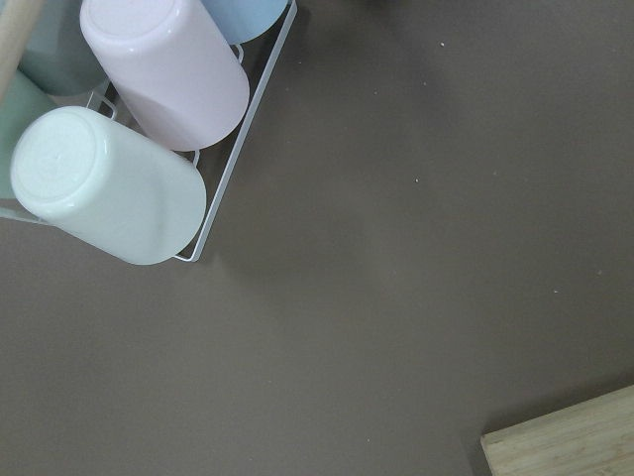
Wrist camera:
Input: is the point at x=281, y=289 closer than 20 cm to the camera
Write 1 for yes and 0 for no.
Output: 0
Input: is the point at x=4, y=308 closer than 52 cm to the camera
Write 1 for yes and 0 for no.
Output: 1
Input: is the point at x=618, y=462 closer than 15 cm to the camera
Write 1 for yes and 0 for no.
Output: 0
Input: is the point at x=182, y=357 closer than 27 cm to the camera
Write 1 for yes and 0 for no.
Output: 0
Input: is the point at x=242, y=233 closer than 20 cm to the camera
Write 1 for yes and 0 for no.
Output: 0
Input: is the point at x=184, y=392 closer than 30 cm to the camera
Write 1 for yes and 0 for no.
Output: 0
